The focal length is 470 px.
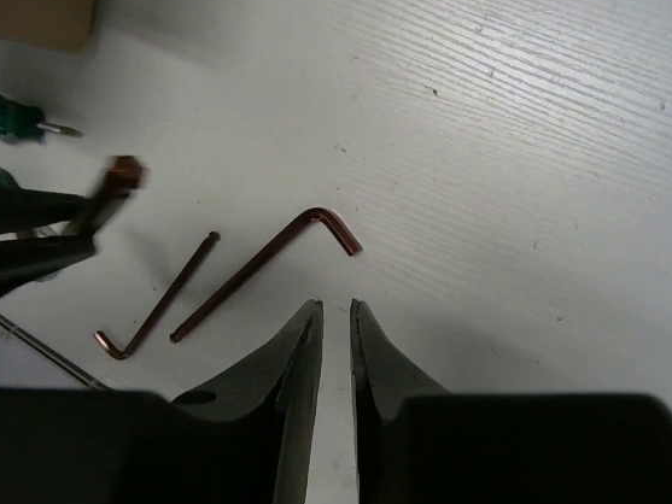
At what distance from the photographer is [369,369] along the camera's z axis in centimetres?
9.0

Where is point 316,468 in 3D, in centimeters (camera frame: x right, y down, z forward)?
(-1.3, 14.8, 32.1)

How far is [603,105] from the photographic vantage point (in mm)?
224

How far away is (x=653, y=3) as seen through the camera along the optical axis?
8.32 inches

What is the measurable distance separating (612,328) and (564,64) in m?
0.136

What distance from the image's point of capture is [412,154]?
265 mm

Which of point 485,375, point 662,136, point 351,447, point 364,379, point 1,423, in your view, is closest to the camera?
point 1,423

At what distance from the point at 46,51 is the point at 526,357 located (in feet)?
1.298

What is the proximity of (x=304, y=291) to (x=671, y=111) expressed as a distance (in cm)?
21.9

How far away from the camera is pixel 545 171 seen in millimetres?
239

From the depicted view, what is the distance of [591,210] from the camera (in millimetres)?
233

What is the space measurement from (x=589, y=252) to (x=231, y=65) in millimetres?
238

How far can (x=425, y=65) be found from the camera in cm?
25.5

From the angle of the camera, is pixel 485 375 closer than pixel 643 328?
No

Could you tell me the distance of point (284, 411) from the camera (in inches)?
2.98

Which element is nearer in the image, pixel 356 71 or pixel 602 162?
pixel 602 162

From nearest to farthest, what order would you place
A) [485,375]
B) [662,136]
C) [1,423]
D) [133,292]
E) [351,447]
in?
1. [1,423]
2. [662,136]
3. [485,375]
4. [351,447]
5. [133,292]

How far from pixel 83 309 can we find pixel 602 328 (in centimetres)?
37.1

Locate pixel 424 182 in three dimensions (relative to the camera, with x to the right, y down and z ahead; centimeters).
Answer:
(5.0, -3.9, 26.4)

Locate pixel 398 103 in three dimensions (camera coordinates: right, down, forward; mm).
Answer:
(35, -83, 263)

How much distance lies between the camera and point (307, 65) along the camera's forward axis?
0.282 meters

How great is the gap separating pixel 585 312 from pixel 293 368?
204mm

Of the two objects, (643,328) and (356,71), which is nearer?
(643,328)
